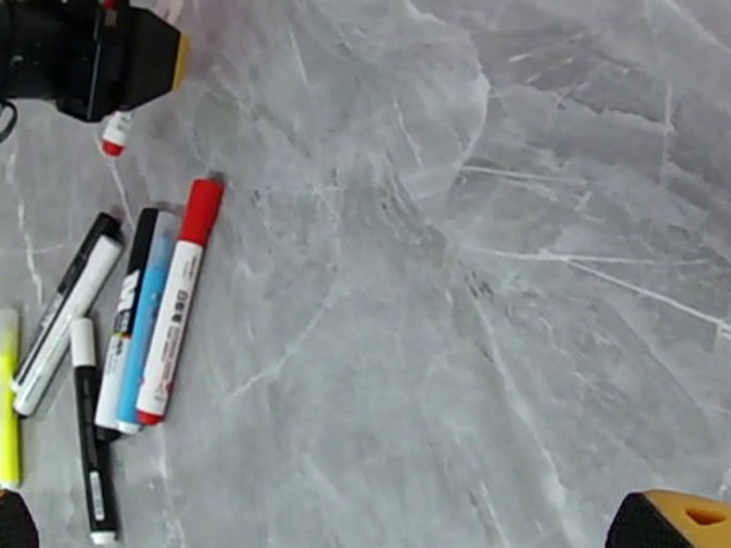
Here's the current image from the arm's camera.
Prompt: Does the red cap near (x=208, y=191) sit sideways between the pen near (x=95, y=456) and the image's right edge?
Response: yes

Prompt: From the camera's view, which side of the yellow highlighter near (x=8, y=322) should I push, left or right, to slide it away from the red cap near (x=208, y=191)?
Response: right

